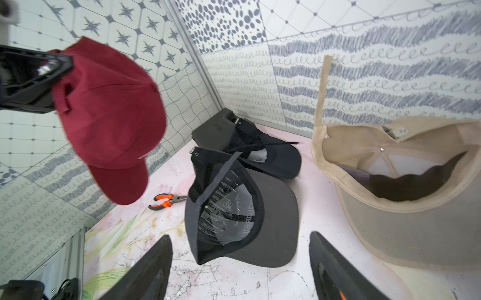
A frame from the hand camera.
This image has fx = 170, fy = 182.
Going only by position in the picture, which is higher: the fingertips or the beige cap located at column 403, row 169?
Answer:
the beige cap located at column 403, row 169
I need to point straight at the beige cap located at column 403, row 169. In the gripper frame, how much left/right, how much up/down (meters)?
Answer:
right: 0.330 meters, down: 0.101 meters
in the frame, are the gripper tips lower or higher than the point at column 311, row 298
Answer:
higher
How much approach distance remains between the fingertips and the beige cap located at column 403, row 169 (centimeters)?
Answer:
approximately 22.4 centimeters
